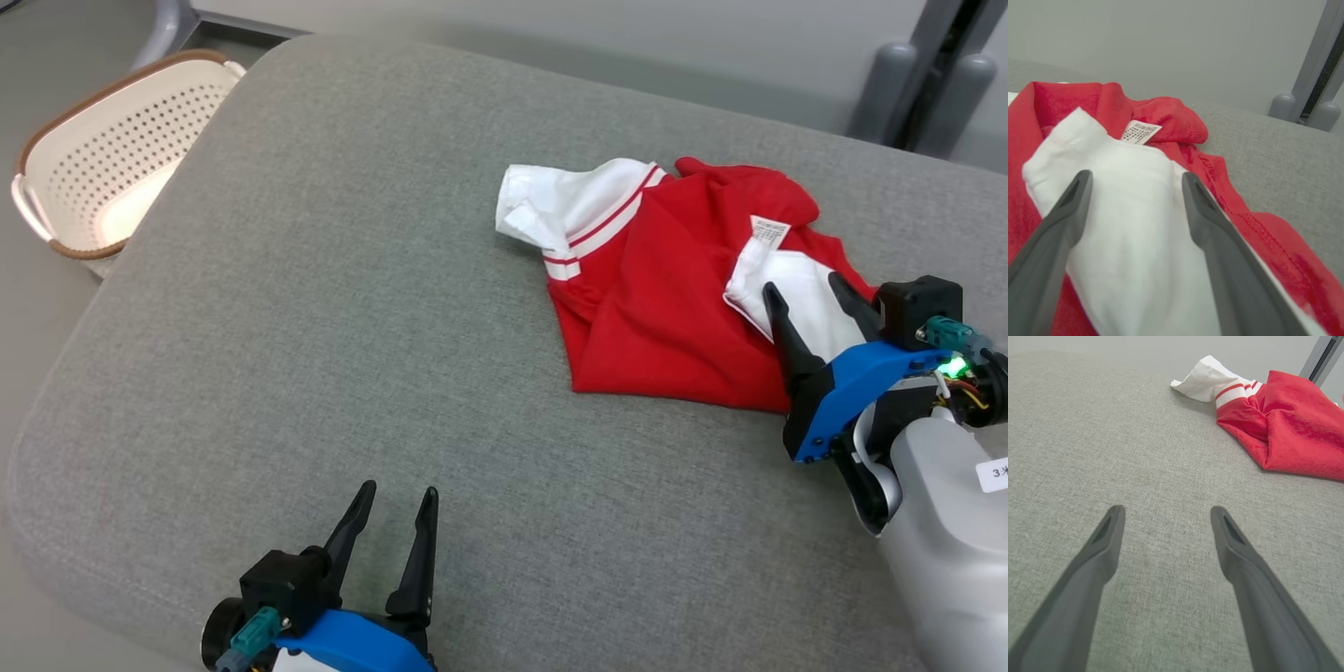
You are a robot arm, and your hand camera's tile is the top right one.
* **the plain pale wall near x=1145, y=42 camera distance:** 20.8 in.
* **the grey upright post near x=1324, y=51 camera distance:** 16.6 in.
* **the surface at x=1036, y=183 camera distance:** 3.7 in.
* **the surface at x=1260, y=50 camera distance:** 17.8 in.
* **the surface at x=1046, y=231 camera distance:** 2.7 in.
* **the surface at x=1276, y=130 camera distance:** 9.3 in.
